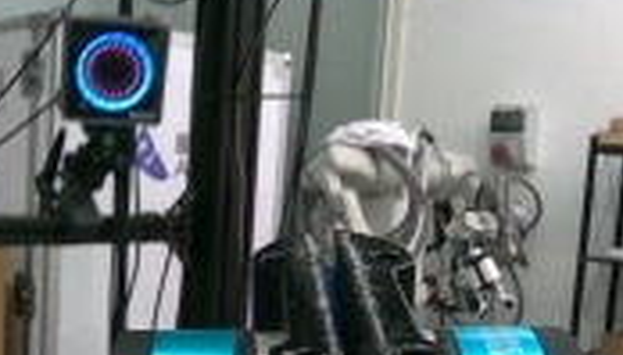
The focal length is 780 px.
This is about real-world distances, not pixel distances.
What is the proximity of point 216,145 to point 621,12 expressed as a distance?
2.470 meters

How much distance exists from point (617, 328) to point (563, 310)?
8.20 inches

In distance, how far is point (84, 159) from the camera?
3.331 ft

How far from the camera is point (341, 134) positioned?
2.836 meters

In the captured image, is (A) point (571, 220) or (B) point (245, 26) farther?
(A) point (571, 220)

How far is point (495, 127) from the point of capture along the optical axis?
3.423 metres

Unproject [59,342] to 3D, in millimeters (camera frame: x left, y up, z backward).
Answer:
(555, -360, -1645)

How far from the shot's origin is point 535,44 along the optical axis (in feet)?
11.096

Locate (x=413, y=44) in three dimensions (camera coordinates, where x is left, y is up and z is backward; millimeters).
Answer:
(-464, 607, -3759)

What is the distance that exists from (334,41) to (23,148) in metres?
1.965

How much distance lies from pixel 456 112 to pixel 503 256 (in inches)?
33.76

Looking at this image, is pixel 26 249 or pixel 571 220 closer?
pixel 26 249

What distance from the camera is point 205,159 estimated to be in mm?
1161

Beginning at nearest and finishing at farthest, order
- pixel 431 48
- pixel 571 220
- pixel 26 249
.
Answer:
pixel 26 249
pixel 571 220
pixel 431 48

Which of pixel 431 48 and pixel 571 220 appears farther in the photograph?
pixel 431 48

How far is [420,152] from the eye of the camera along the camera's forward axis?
2.902 metres

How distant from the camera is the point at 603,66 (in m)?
3.185

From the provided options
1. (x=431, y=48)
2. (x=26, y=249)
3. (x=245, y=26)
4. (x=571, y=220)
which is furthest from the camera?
(x=431, y=48)

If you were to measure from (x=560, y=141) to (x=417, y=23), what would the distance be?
911mm

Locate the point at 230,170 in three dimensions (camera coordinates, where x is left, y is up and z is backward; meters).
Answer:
(0.122, 0.009, -1.166)

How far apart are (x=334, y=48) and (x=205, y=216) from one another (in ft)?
8.024

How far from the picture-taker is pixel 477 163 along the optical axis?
11.377 feet

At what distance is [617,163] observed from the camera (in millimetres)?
3129
